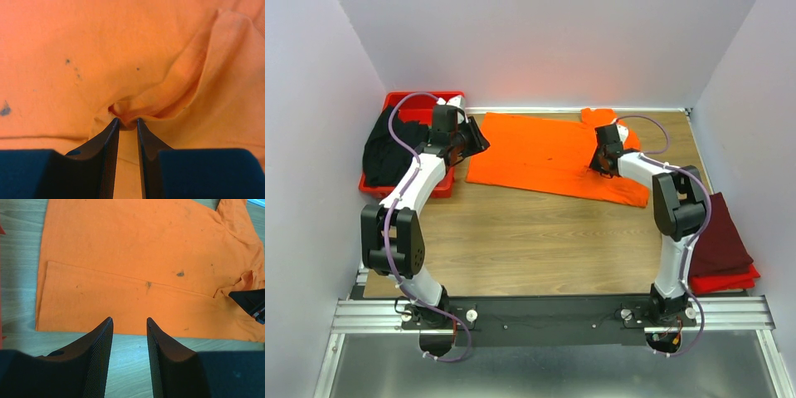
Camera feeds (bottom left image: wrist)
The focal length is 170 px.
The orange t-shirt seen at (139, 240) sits 14 inches from the camera.
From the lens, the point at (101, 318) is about 12 inches away.
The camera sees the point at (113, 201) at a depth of 13 inches.
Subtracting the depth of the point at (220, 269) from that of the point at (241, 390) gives -16 inches.
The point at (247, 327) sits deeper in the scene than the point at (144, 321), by 6 inches.
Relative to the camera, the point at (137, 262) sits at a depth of 13 inches.
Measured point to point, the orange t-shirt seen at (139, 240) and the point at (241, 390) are 13 inches apart.
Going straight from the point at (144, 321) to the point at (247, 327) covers 14 inches.
